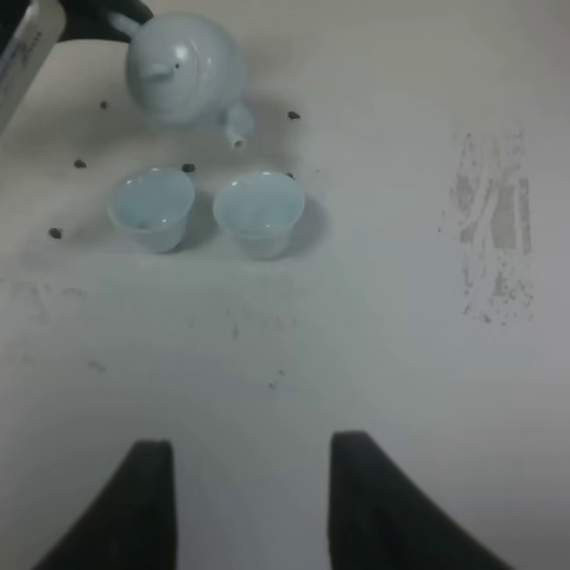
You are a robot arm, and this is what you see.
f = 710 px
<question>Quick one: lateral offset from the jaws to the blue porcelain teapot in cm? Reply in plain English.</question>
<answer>Compared with the fingertips, the blue porcelain teapot sits off to the side by 2.2 cm left.</answer>
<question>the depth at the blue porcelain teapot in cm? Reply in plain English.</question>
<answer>The distance from the camera to the blue porcelain teapot is 41.6 cm.</answer>
